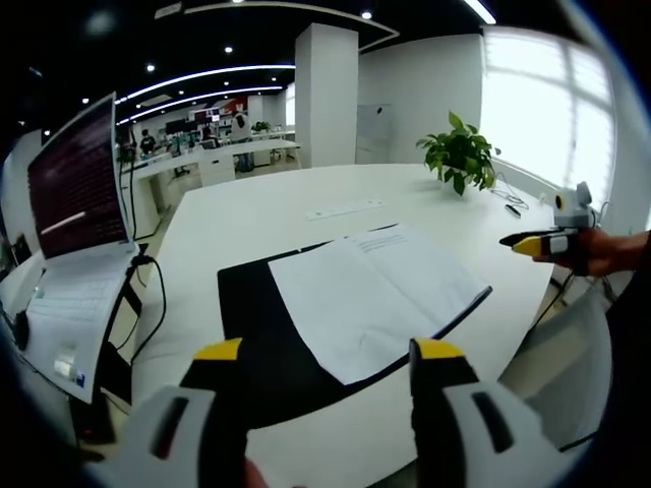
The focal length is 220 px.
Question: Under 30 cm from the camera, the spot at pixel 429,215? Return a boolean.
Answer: false

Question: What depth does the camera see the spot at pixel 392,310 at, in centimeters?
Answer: 32.1

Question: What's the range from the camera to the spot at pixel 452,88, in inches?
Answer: 71.2

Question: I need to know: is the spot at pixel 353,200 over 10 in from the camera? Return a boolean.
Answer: true

